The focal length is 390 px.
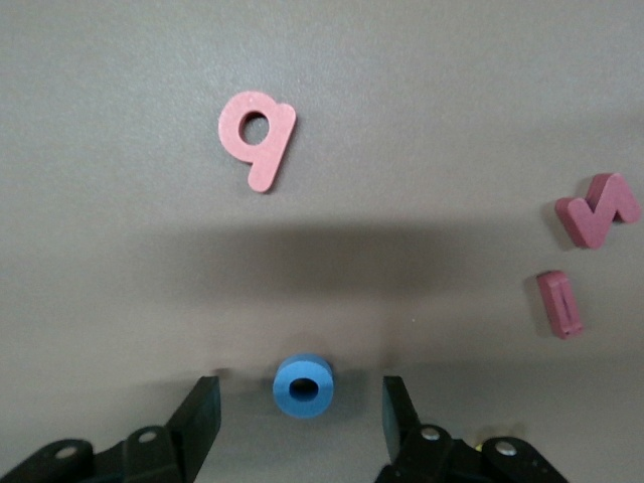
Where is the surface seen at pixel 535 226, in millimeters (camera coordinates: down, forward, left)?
(-8, 157, -85)

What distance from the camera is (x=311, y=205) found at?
151 mm

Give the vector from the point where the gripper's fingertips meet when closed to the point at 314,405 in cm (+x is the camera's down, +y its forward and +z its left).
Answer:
(0.2, -0.6, -0.6)

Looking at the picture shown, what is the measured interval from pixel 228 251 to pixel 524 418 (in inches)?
5.81

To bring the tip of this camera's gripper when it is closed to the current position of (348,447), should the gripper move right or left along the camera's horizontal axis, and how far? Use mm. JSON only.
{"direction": "right", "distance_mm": 21}

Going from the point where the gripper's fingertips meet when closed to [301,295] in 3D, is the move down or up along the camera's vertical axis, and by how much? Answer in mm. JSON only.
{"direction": "up", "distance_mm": 42}

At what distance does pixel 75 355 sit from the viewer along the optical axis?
6.15 inches

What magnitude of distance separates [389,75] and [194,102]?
73 mm

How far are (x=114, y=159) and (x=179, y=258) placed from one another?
44mm

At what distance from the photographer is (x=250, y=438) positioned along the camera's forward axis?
16.7 cm

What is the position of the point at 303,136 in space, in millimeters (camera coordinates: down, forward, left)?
(-41, 146, 8)

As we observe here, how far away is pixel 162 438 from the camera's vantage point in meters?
0.11

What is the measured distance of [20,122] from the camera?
141 millimetres

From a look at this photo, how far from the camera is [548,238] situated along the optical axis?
0.518 feet

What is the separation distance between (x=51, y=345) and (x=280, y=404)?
0.10m

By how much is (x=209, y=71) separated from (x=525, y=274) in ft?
0.48

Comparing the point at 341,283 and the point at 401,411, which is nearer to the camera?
the point at 401,411

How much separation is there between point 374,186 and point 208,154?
0.06 meters

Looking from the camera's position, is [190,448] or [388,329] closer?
[190,448]

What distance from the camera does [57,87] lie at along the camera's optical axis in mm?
139

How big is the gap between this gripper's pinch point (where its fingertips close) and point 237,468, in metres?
0.04

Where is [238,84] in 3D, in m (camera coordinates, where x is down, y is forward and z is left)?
(-0.059, 0.142, 0.032)

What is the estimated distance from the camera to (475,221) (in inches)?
6.11

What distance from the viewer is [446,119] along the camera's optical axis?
14.8cm

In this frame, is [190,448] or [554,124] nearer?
[190,448]
